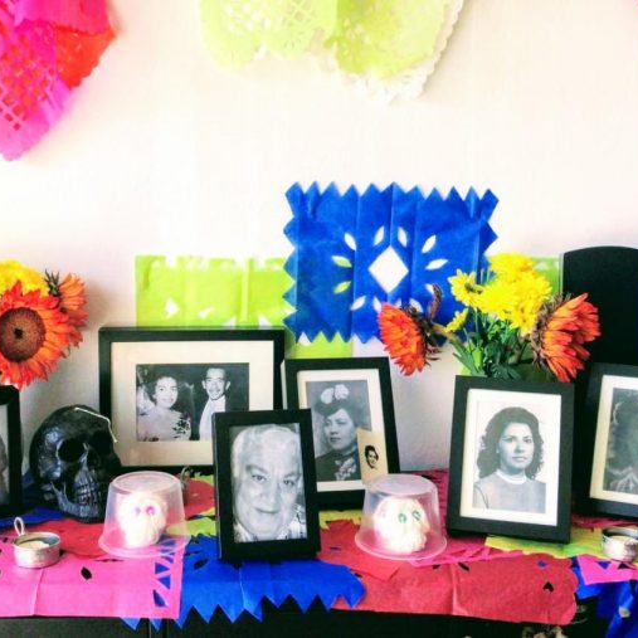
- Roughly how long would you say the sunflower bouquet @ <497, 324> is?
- 0.32m
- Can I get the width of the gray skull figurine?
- 0.12m
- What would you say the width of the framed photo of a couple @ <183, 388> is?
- 0.29m
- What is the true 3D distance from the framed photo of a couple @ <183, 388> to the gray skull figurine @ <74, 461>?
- 0.22m
